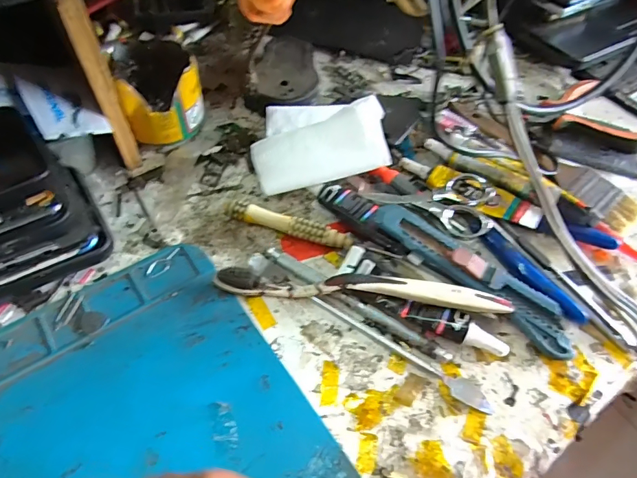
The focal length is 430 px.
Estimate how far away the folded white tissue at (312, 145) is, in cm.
33.5
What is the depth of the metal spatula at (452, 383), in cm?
26.6
